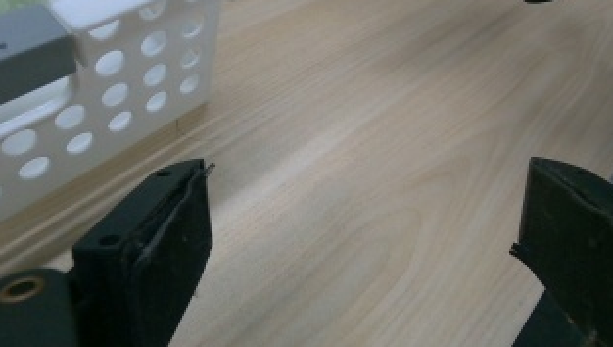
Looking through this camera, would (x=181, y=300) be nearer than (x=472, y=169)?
Yes

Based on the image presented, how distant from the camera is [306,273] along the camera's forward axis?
164mm

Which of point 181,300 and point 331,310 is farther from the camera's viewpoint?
point 331,310

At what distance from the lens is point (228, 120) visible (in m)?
0.191

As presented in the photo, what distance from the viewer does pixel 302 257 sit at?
0.167 m

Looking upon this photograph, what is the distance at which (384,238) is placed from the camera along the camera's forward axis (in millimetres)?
178

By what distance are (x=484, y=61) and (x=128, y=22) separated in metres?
0.212

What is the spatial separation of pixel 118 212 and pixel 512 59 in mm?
261

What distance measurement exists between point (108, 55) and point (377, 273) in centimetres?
12.2

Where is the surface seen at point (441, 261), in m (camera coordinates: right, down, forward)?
(0.057, 0.037, 0.179)

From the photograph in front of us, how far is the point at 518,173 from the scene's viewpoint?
0.702 ft

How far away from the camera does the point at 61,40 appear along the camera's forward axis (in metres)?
0.094

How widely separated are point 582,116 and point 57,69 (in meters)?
0.272

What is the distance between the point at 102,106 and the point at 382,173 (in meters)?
0.117

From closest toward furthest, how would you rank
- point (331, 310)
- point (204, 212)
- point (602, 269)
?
1. point (602, 269)
2. point (204, 212)
3. point (331, 310)

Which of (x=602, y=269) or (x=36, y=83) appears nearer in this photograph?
(x=602, y=269)

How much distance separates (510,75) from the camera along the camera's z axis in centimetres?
25.4

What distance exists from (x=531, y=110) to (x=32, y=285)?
252 mm

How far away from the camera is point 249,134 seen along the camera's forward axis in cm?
19.0

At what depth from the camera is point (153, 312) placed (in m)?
0.073

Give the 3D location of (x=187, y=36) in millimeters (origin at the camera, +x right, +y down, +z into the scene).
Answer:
(-40, -46, 144)

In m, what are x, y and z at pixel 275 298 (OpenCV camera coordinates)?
(-0.011, 0.045, 0.156)

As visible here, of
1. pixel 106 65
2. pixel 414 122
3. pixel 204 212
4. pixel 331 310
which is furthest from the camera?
pixel 414 122
